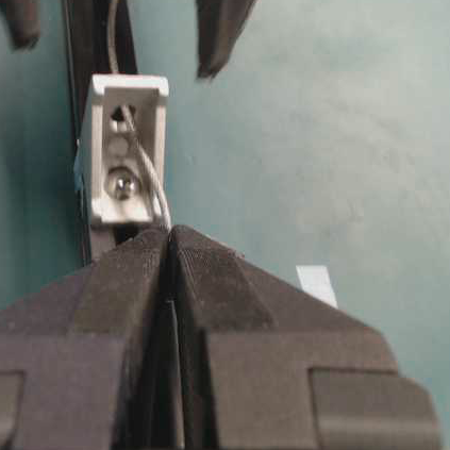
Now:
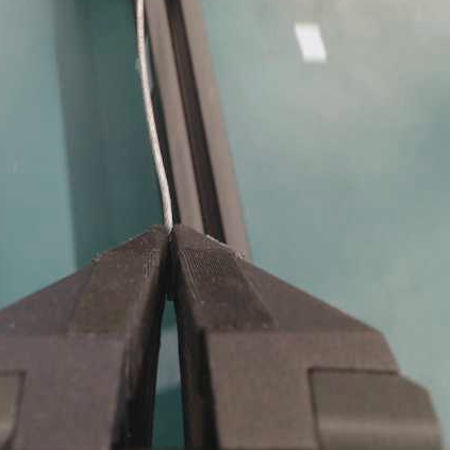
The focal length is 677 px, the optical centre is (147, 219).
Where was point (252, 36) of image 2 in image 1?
hidden
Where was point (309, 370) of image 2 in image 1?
on the gripper
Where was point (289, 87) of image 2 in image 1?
hidden
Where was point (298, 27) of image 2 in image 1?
[302, 270]
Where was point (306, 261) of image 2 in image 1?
out of view
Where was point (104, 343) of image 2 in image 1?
on the gripper
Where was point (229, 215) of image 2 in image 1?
out of view
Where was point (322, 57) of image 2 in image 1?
hidden
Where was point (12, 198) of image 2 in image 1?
out of view
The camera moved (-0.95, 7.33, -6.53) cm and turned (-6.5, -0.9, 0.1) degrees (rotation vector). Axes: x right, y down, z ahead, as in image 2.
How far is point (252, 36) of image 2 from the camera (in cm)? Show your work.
In image 1: hidden, so can't triangulate
Estimated depth ≈ 28.0 cm
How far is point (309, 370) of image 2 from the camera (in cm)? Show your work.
In image 1: it moves with the camera, so can't triangulate
Estimated depth ≈ 8.3 cm
